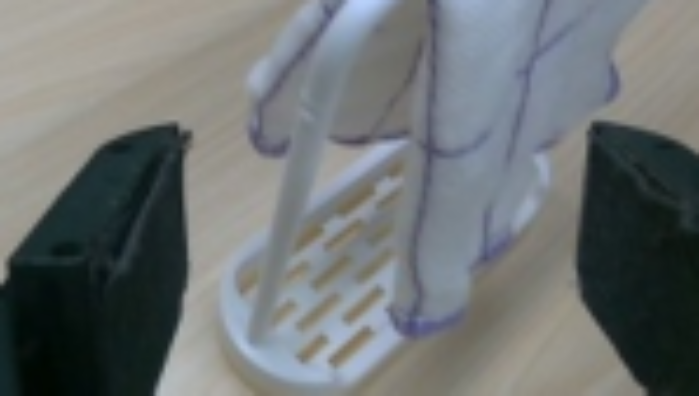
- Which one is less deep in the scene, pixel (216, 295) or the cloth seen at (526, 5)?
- The cloth seen at (526, 5) sits closer.
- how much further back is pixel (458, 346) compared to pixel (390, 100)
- That's about 4.0 inches.
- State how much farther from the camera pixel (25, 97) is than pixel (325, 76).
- Around 7.5 inches deeper.
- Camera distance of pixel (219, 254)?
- Somewhere near 12.3 inches.
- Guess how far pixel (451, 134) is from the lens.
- I'd say 6.4 inches.
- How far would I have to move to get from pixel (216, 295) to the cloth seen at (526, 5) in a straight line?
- Best guess: 7.5 inches.
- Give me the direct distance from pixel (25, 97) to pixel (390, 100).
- Around 8.1 inches, point to point.
